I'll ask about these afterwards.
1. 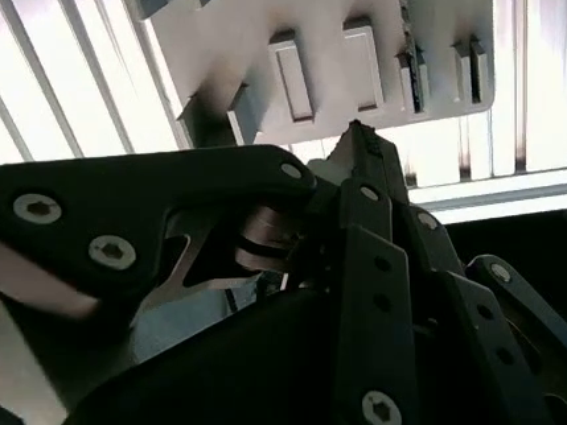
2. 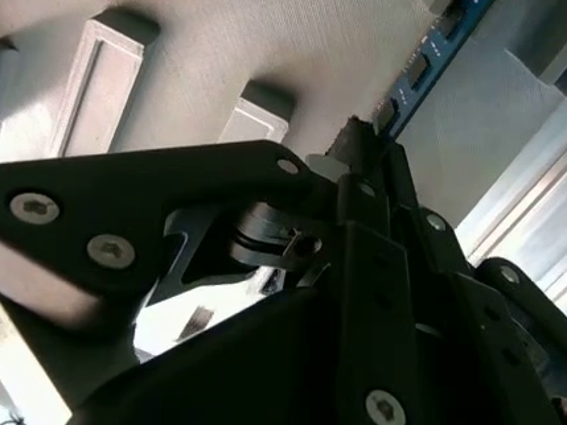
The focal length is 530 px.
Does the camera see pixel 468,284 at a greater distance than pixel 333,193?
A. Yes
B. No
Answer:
B. No
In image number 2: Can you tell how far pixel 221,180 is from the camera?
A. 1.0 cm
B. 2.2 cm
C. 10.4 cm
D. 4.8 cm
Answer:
C. 10.4 cm
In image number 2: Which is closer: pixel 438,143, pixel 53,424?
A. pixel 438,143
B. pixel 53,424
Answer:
B. pixel 53,424
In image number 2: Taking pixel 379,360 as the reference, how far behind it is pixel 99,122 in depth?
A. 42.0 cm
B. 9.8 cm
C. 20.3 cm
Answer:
B. 9.8 cm
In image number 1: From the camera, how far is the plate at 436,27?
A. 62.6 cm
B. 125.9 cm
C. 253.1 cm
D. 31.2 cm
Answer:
D. 31.2 cm
